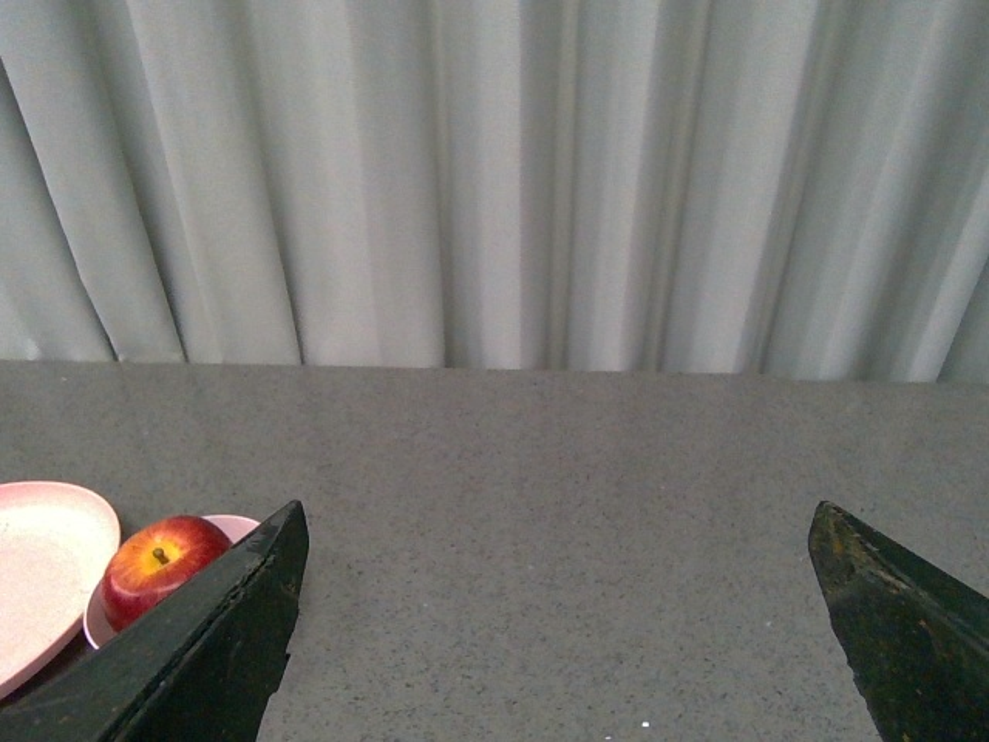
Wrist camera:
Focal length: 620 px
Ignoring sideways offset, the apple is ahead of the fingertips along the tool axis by 18.4 centimeters.
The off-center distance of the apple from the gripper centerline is 20.3 centimeters to the left.
